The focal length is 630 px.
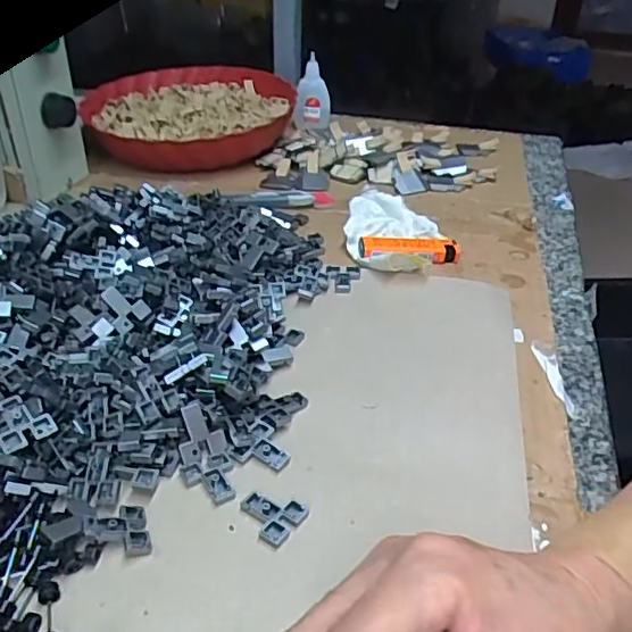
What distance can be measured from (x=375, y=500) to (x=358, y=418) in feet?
0.189

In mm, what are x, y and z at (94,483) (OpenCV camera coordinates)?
(-112, 85, 320)

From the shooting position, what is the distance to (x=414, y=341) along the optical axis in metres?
0.435

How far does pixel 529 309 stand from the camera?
47.0cm

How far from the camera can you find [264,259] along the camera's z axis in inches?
19.10

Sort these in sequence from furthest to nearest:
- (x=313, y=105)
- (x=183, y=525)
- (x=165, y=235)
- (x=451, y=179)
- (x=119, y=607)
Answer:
(x=313, y=105), (x=451, y=179), (x=165, y=235), (x=183, y=525), (x=119, y=607)

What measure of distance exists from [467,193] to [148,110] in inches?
14.73

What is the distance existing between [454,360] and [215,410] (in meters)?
0.162

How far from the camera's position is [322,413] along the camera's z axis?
37.6 centimetres

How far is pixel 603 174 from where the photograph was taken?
7.734 feet

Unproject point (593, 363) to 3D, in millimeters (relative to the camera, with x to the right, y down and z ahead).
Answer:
(192, 33, 438)

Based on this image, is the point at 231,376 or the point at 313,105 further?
the point at 313,105

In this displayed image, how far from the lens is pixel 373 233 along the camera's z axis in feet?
1.722

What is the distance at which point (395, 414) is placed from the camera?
14.92 inches

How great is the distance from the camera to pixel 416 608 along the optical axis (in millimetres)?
195

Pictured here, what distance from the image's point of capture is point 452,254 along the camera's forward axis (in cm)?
51.5

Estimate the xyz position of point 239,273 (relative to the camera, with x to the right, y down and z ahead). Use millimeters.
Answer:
(-54, -30, 449)

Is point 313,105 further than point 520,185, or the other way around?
point 313,105

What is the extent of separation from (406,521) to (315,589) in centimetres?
6.1

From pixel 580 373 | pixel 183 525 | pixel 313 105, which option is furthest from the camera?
pixel 313 105

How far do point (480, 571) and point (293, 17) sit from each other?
2.641 ft

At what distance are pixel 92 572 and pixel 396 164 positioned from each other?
1.668ft

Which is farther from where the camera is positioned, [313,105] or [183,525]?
[313,105]
